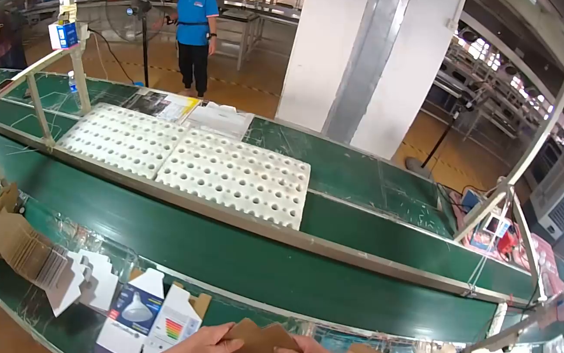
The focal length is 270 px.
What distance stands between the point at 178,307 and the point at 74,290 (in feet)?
0.968

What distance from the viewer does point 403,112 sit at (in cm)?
216.6

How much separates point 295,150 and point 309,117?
1286 mm

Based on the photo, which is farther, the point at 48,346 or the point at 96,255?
the point at 96,255

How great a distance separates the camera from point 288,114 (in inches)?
96.01

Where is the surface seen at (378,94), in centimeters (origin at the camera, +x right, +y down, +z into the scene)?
(85.0, -69.1, 211.0)

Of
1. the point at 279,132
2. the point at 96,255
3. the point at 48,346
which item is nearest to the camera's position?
the point at 48,346

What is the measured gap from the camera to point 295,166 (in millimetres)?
1115

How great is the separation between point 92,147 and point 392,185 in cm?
139.7

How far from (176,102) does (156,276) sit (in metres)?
0.961

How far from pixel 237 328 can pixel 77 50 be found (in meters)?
1.196

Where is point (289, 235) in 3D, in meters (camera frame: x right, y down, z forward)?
(0.026, 0.182, 0.818)

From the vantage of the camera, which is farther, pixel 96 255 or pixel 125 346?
pixel 96 255

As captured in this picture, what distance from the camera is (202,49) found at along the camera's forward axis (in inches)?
84.59

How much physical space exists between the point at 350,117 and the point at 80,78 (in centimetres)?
211.4

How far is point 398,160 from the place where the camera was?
105.02 inches

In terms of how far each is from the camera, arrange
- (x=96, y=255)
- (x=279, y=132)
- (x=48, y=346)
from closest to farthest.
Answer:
(x=48, y=346) < (x=96, y=255) < (x=279, y=132)

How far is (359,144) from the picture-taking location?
2.539 metres

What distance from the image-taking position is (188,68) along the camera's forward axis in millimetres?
2285

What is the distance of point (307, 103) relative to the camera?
90.89 inches

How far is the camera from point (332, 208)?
1.065 meters

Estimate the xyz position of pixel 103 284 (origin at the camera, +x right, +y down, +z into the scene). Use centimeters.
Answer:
(-49.2, 30.9, 58.6)
